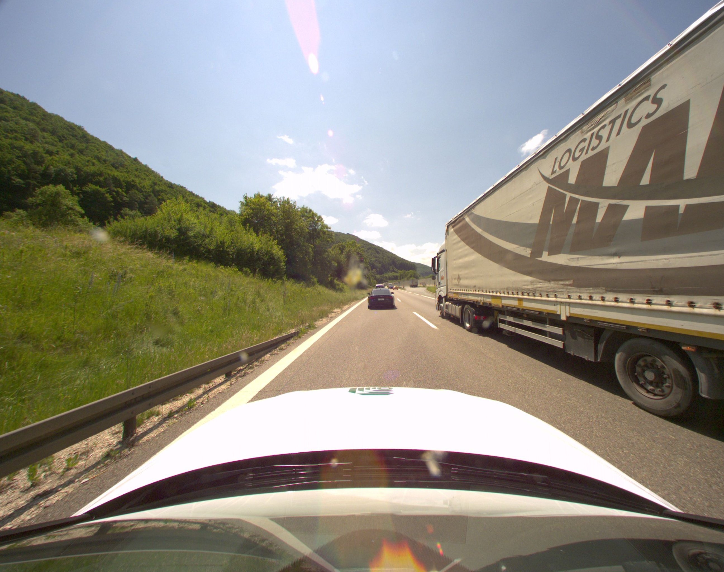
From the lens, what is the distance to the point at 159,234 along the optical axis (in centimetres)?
2014

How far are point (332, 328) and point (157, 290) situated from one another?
20.6ft

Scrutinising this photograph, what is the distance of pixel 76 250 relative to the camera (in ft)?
34.6

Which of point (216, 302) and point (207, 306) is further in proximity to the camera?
point (216, 302)

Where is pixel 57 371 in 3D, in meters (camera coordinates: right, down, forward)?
(-5.25, 1.45, 4.59)

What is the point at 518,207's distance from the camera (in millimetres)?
5759

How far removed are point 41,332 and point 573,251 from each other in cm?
986

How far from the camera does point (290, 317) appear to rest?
1383cm

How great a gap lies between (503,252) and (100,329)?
31.9 ft

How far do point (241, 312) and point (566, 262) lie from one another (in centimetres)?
1213

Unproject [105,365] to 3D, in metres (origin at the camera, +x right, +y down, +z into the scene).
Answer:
(-5.04, 1.53, 5.21)

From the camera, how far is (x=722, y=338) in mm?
2452

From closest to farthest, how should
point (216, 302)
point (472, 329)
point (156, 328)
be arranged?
point (156, 328) < point (472, 329) < point (216, 302)

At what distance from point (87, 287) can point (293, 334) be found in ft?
18.9

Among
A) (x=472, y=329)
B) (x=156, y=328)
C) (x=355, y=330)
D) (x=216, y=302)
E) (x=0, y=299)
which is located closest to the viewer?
(x=0, y=299)

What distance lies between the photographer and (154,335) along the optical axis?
6.83 meters

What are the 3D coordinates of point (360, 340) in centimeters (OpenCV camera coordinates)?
(-18, 160, 784)

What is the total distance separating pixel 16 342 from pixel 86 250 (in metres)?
6.65

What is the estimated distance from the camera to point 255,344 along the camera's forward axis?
6.00 metres

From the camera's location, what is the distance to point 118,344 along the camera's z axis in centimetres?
601

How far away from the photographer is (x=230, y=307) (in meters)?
11.9

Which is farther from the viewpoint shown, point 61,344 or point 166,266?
point 166,266
